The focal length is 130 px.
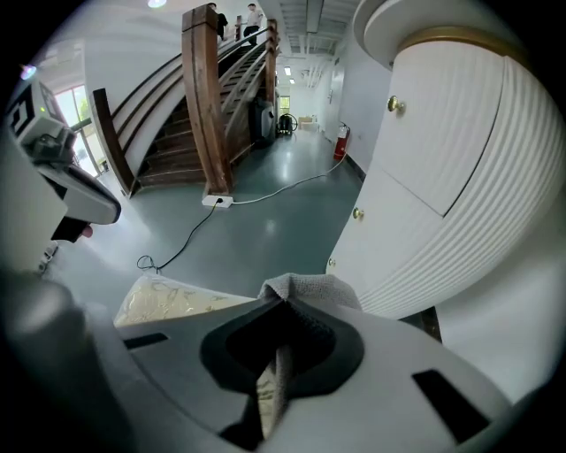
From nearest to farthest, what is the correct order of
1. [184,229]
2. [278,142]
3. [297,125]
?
1. [184,229]
2. [278,142]
3. [297,125]

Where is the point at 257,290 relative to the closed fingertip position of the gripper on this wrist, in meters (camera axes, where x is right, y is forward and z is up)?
(-0.102, 0.400, -0.197)

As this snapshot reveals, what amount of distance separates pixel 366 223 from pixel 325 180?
103.3 centimetres

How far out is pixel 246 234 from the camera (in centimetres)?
70.8

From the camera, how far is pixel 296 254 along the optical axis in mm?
633

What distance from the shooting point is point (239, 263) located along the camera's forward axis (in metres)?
0.59

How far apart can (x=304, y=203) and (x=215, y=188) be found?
27.22 inches

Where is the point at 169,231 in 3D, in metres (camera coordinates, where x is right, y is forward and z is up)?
(-0.733, 0.692, -0.015)

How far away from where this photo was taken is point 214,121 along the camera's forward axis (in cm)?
62.2

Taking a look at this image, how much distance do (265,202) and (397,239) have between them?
82.0 cm

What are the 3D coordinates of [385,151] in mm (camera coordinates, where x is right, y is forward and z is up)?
(179, 185, 138)

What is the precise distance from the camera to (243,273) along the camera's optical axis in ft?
1.82

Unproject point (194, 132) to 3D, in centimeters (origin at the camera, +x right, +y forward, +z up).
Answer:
(-57.5, 63.9, 61.3)

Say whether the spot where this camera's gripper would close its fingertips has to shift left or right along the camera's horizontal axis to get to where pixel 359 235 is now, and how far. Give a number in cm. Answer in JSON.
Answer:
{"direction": "right", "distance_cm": 18.4}

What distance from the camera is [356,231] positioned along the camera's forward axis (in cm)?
30.4

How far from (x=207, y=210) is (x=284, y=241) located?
23.01 inches

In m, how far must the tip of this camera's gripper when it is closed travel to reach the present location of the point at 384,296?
0.30

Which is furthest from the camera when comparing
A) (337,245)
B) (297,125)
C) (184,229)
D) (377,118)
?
(297,125)

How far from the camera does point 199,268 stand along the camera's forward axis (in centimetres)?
55.2

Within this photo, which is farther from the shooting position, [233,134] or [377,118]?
[233,134]

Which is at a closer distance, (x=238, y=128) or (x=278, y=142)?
(x=238, y=128)

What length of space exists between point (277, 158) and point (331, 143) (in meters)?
1.55

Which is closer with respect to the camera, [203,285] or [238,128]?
[203,285]

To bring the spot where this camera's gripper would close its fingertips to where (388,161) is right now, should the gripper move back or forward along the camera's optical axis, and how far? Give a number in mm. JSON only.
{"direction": "forward", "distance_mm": 75}

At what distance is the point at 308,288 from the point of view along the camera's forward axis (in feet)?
0.38

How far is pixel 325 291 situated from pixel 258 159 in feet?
5.62

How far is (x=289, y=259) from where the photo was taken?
611 millimetres
